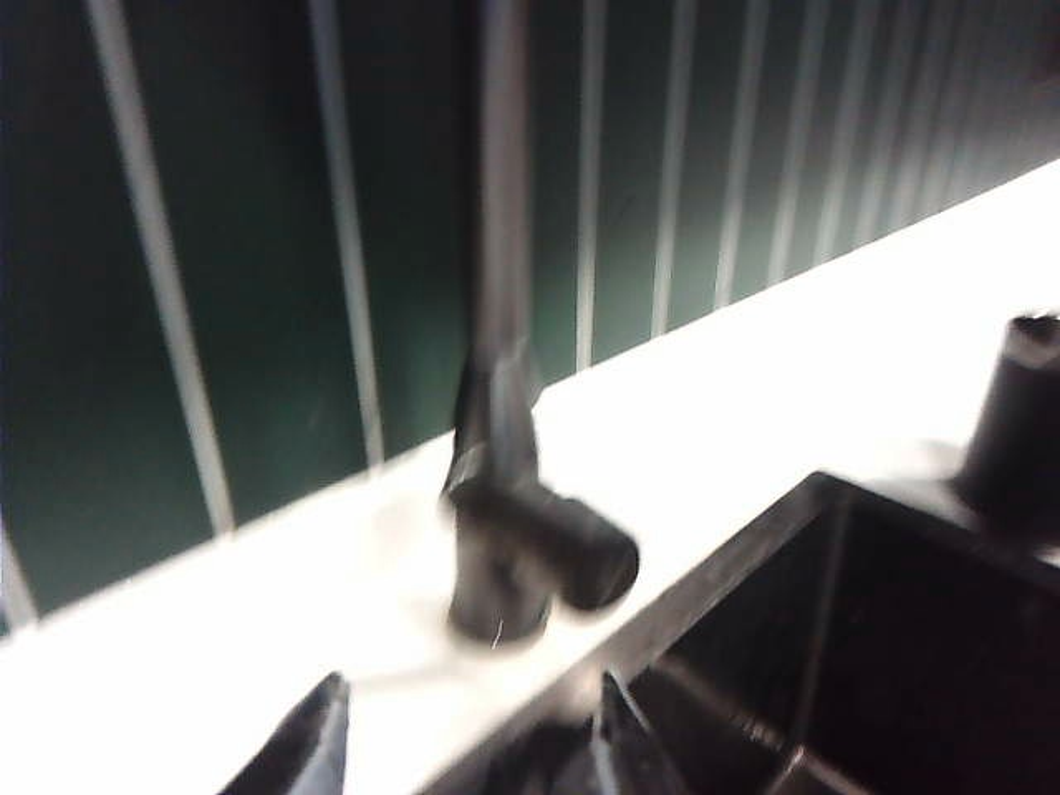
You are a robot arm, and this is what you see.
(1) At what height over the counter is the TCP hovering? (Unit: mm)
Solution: approx. 192 mm
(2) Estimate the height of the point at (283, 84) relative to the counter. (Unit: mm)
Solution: approx. 241 mm
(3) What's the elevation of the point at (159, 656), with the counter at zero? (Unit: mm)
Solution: approx. 30 mm
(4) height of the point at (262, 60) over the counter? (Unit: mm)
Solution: approx. 250 mm
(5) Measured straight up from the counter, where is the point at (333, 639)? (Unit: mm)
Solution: approx. 0 mm
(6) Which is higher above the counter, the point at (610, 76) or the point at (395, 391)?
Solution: the point at (610, 76)
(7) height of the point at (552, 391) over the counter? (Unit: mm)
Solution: approx. 57 mm
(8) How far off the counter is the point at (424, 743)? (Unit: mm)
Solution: approx. 0 mm
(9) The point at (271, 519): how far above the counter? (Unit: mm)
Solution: approx. 60 mm
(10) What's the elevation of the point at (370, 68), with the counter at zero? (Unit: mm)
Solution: approx. 245 mm
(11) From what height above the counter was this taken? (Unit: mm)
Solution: approx. 270 mm
